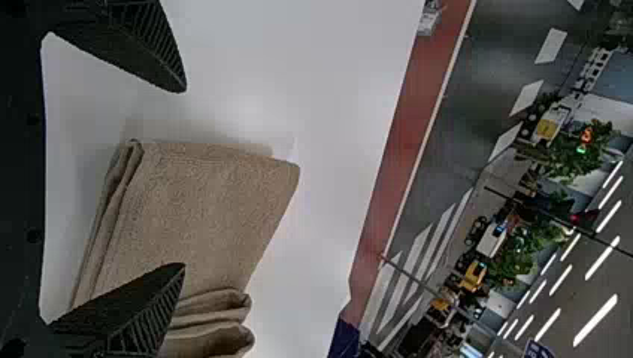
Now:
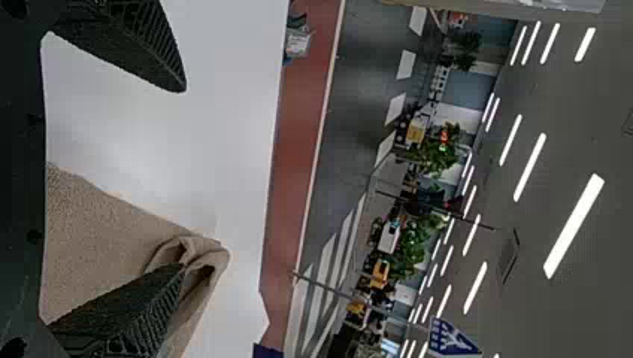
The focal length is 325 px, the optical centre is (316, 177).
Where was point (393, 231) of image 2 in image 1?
[497, 234]
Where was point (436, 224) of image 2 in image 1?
[554, 236]
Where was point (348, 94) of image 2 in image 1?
[472, 78]
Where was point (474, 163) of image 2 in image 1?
[623, 173]
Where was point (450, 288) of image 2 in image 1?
[558, 312]
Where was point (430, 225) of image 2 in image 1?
[546, 236]
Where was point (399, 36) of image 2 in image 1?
[550, 9]
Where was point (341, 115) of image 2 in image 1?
[459, 100]
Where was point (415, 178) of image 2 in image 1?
[536, 180]
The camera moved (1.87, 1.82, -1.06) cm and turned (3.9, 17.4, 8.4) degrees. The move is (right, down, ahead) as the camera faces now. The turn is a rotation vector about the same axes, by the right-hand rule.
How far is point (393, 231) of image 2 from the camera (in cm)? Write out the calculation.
Same point in image 1: (497, 234)
Lens distortion: small
Corrected for the turn = (497, 234) rotated by (-3.9, -17.4, -8.4) degrees = (392, 232)
Shift in x = 392 - 393 = -1 px, too small to triangulate
Depth ≈ 785.1 cm
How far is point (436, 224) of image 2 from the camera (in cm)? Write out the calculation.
Same point in image 1: (554, 236)
Lens distortion: small
Corrected for the turn = (554, 236) rotated by (-3.9, -17.4, -8.4) degrees = (435, 224)
Shift in x = 435 - 436 = -1 px, too small to triangulate
Depth ≈ 971.7 cm
